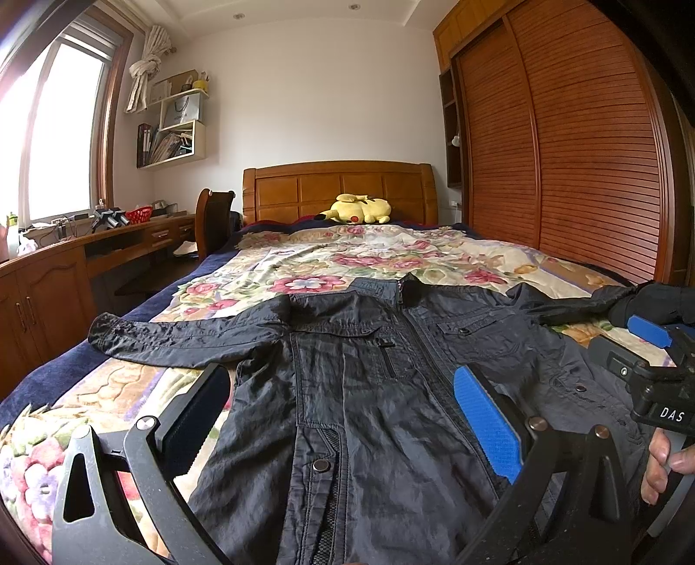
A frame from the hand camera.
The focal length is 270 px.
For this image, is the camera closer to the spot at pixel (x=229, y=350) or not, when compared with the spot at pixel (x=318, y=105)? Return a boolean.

True

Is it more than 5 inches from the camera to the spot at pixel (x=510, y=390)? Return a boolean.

True

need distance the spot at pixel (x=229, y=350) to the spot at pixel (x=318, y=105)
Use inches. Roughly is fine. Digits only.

78

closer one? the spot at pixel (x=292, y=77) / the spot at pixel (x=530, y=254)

spot at pixel (x=530, y=254)

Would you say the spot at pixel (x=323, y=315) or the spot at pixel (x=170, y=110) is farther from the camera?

spot at pixel (x=170, y=110)

